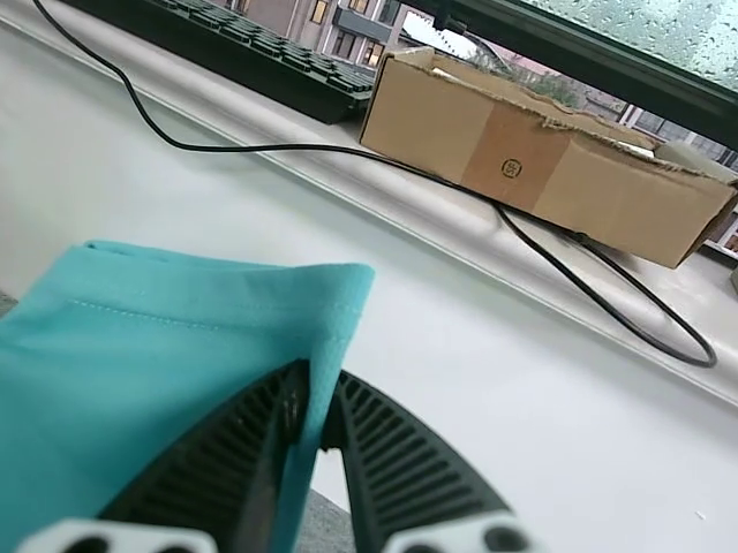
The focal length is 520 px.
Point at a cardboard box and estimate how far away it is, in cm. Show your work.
Position in the image: (531, 151)
Opposite edges: (375, 89), (713, 226)
Size in pixels = √((713 - 375)² + (226 - 89)²) = 365 px
Actual size ≈ 19.2 cm
Depth = focal length × actual size / size in pixels = 520 × 19.2 / 365 = 27.4 cm
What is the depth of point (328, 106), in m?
0.305
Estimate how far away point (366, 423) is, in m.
0.106
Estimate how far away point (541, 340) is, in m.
0.309
